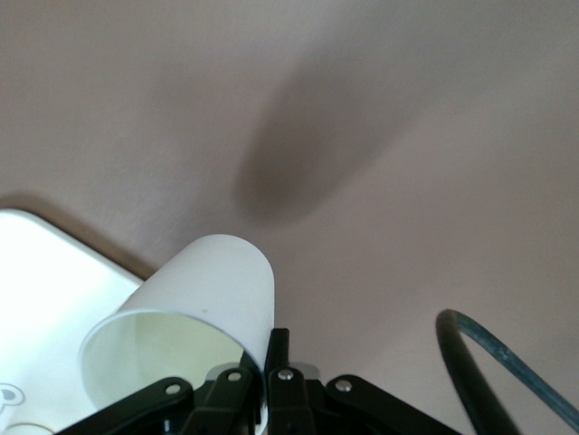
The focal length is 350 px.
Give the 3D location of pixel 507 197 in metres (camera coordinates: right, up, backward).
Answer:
(0.158, 0.016, -0.254)

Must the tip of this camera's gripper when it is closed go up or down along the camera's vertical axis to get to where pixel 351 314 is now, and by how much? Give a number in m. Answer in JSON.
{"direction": "down", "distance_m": 0.022}

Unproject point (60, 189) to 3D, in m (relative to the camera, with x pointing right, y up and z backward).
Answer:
(-0.163, 0.021, -0.245)

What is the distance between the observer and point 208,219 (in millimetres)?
258

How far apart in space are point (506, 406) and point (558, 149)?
10.73 inches

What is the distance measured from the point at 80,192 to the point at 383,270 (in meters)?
0.234

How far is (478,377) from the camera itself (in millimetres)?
126

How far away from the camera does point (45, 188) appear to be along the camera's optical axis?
0.801 ft

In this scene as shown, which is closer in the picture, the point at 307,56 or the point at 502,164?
the point at 307,56

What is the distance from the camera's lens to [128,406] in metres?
0.101

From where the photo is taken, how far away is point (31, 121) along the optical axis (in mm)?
224

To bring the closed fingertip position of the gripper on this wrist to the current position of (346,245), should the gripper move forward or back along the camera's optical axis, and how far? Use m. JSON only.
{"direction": "forward", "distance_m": 0.106}

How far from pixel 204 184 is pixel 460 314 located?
224 millimetres

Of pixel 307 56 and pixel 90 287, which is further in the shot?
pixel 90 287

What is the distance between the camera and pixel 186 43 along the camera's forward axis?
206 millimetres

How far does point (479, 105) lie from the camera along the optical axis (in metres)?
0.225

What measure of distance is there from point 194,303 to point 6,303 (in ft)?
0.842

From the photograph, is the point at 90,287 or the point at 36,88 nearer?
the point at 36,88

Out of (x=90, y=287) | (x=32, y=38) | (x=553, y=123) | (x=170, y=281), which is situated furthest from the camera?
(x=90, y=287)

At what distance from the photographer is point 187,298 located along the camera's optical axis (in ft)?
0.393

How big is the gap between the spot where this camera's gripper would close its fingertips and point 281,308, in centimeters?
13.4

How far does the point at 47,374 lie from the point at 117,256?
0.493 ft

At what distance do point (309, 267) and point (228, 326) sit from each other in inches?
6.51

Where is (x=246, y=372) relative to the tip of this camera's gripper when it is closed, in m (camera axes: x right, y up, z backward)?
(-0.005, 0.007, 0.044)

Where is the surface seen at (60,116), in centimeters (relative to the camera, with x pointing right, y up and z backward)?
(-14.9, 6.6, -22.3)

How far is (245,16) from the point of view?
0.200m

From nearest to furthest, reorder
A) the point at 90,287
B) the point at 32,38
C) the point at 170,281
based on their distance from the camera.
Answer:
1. the point at 170,281
2. the point at 32,38
3. the point at 90,287
